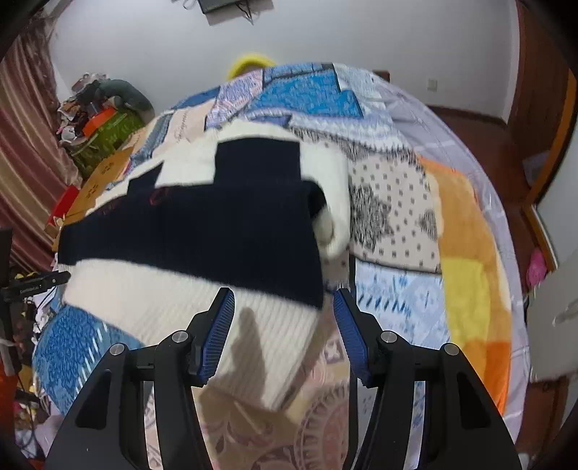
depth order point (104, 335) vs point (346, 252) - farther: point (346, 252)
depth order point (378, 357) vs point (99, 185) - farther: point (99, 185)
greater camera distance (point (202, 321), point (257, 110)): point (257, 110)
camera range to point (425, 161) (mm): 299
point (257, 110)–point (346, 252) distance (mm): 340
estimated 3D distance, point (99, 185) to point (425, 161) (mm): 1020
